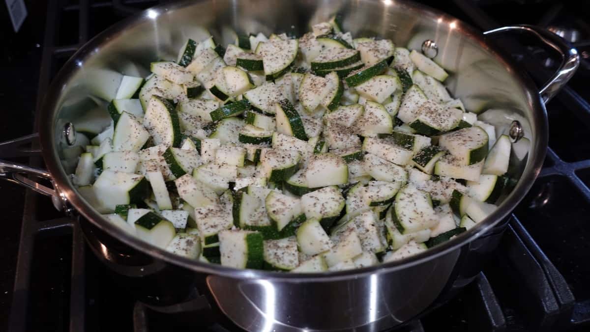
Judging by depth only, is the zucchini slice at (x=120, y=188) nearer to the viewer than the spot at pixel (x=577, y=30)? yep
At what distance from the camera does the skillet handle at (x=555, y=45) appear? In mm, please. Around 503 mm.
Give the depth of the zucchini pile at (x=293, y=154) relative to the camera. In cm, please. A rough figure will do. The camera is 50 cm from the zucchini pile at (x=293, y=154).
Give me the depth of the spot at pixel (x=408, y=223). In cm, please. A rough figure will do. The depth is 46 cm.
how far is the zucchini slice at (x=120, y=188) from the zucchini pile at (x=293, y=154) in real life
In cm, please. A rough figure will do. Best guess: 11 cm.
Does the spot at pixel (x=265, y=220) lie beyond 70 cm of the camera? nope
